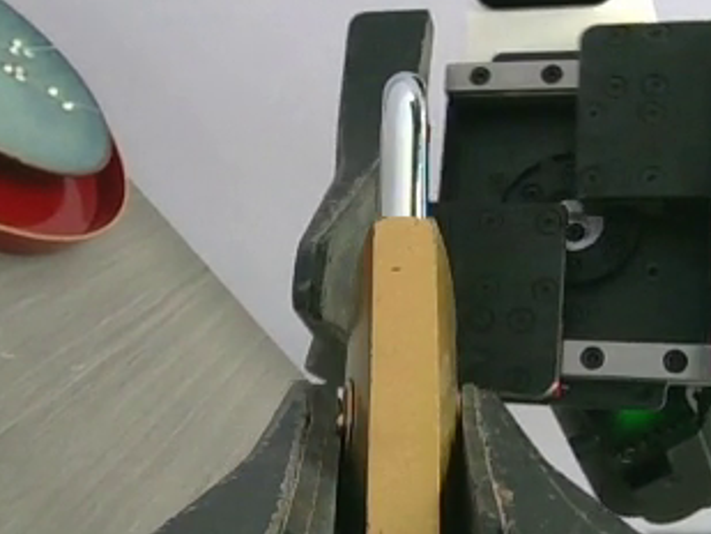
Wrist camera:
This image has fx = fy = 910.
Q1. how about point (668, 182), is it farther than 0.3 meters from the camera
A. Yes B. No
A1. B

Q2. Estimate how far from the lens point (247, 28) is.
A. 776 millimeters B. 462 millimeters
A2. A

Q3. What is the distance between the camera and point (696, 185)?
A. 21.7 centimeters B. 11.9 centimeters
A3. A

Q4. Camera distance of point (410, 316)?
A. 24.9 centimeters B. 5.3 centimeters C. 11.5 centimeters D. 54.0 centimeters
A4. C

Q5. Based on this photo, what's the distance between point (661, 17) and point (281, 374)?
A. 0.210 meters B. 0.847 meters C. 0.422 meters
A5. C

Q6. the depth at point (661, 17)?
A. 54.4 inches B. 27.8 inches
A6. B

